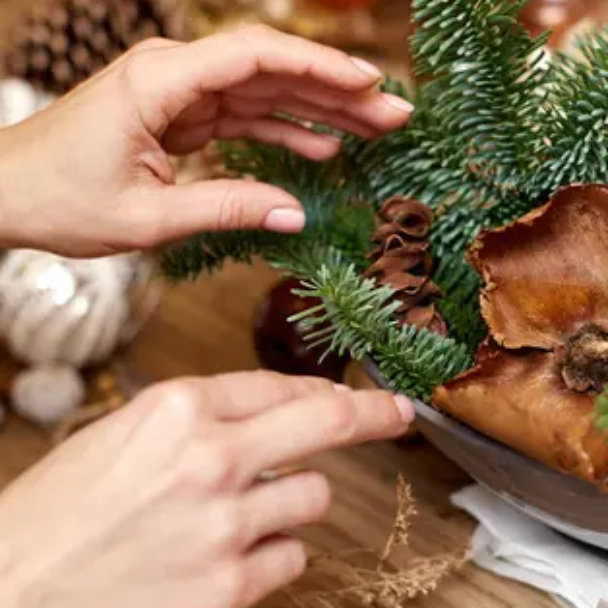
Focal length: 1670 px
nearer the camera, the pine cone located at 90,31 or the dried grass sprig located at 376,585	The dried grass sprig
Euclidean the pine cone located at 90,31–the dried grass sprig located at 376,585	0.360 meters
